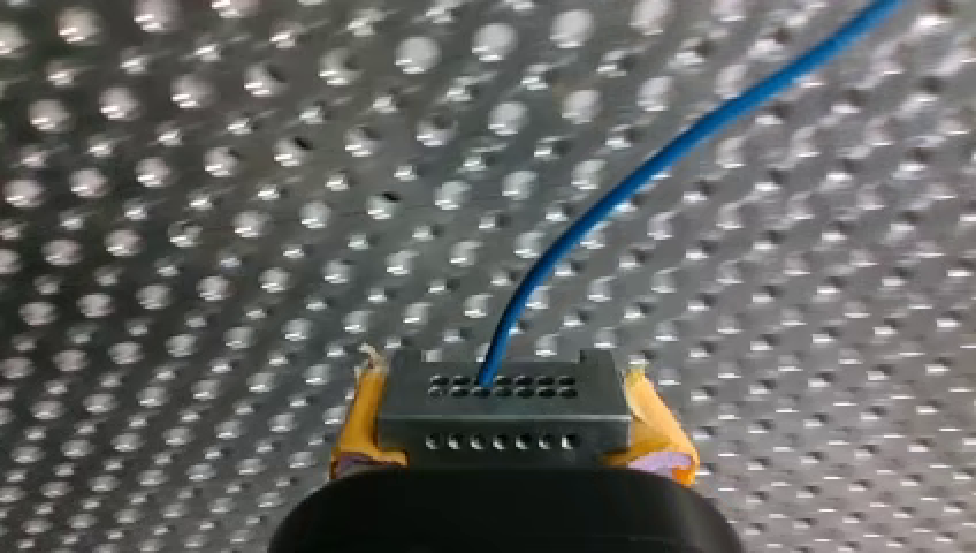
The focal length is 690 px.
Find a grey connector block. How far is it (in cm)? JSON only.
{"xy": [546, 420], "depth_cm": 11.0}
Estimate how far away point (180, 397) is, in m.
0.244
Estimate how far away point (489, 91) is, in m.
0.183
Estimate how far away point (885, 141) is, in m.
0.191
